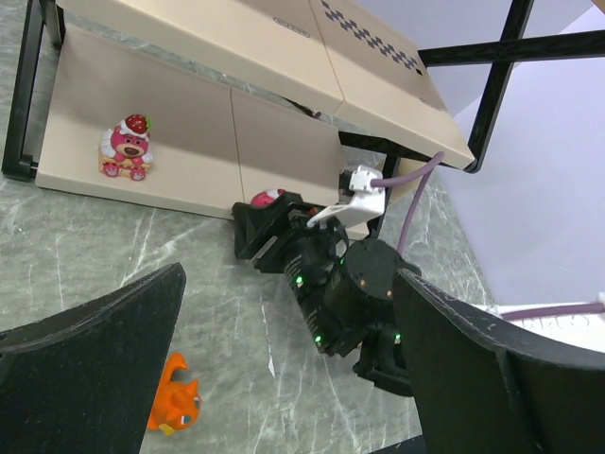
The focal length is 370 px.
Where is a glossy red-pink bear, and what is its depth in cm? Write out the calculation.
Pixel: (127, 141)
Edge pixels: (101, 144), (148, 138)
Size in the image = sqrt((148 - 101)**2 + (144 - 138)**2) = 47 px
Physical size ~ 4.8 cm
Depth = focal length * physical size / size in the image = 370 * 4.8 / 47 = 37.8 cm
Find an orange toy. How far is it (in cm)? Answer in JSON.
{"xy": [177, 404], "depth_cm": 30.4}
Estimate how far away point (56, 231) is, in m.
0.37
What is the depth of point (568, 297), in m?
0.74
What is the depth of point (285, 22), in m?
0.37
